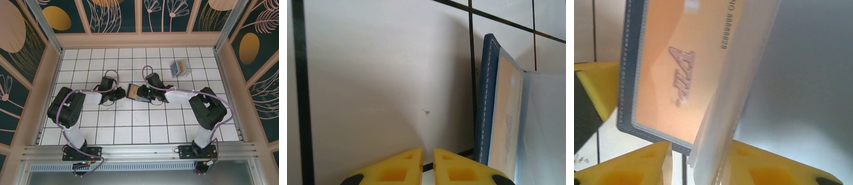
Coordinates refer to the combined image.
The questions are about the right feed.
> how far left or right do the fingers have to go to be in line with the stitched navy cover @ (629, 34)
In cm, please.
That's 3.9 centimeters to the left.
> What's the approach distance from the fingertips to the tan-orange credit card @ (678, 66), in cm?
5.4 centimeters in the pointing direction.
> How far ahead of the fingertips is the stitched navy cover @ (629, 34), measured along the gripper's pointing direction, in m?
Still 0.074 meters.
